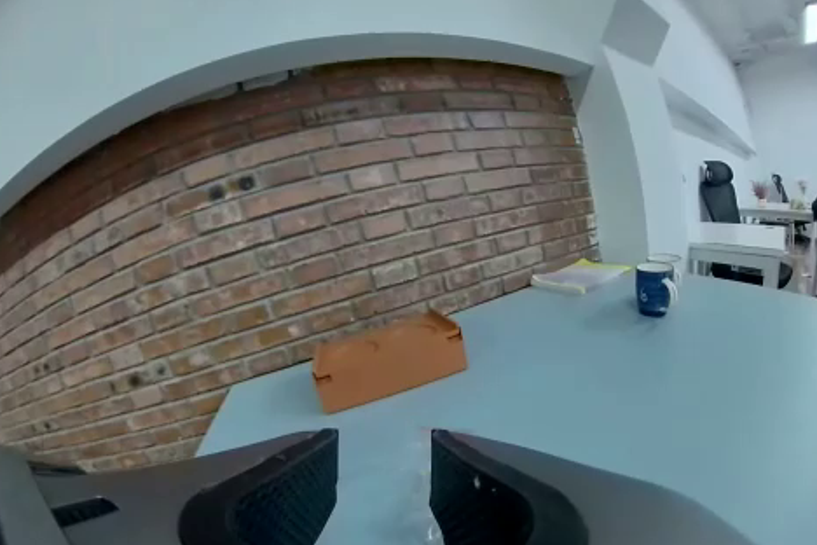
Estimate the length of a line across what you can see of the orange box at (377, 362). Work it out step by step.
Actual size ≈ 23.7 cm
Edges: (314, 382), (461, 338)
Apparent size = √((461 − 314)² + (382 − 338)²) = 153 px
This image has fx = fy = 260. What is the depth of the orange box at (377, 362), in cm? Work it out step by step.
Distance = focal length × actual size ÷ apparent size = 260 × 23.7 ÷ 153 = 40.3 cm
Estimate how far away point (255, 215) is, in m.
0.54
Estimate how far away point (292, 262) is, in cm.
58.2
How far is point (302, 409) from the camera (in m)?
0.43
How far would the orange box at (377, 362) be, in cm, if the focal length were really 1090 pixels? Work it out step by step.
Distance = focal length × actual size ÷ apparent size = 1090 × 23.7 ÷ 153 = 168.8 cm
